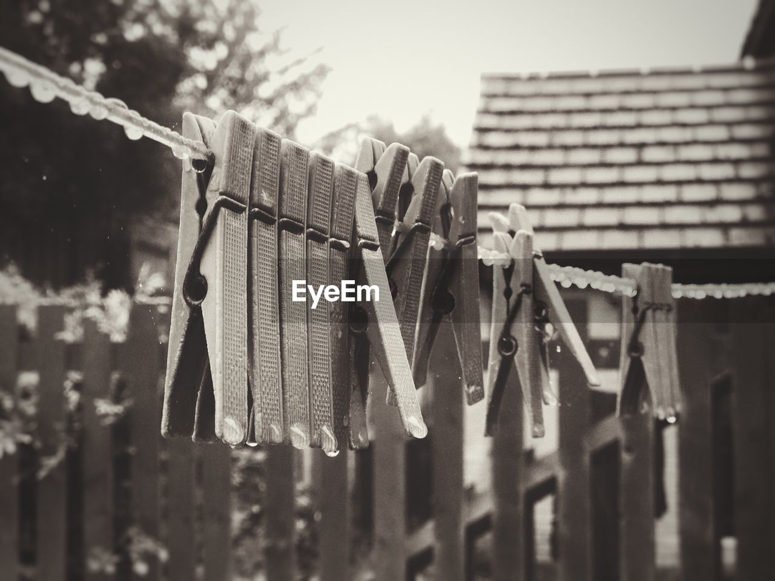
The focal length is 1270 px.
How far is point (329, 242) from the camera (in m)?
0.317
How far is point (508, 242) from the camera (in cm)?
40.8
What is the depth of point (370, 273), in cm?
32.1
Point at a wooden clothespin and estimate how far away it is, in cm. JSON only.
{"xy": [223, 281], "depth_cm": 28.4}
